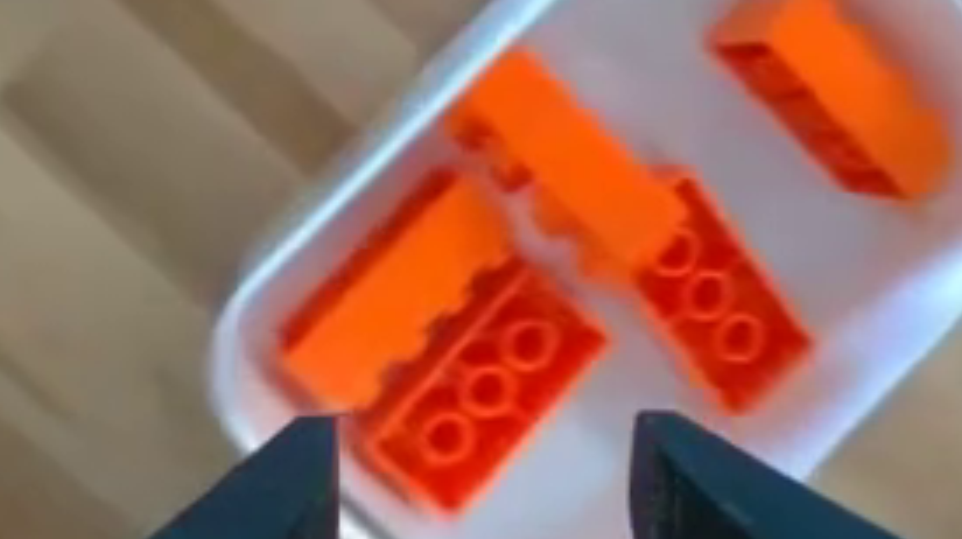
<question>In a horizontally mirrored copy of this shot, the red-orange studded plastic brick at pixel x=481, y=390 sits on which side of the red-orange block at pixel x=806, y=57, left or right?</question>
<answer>right</answer>
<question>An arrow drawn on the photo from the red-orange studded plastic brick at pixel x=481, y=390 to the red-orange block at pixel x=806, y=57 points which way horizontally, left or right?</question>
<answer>right</answer>
